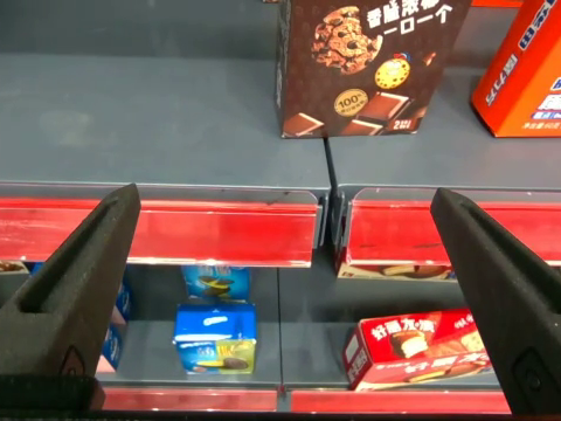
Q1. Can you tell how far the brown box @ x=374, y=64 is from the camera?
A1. 21.4 centimetres

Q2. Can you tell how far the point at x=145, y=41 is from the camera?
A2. 31.8 centimetres

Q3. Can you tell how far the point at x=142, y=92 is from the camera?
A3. 27.3 centimetres

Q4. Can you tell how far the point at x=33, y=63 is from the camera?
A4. 28.9 centimetres

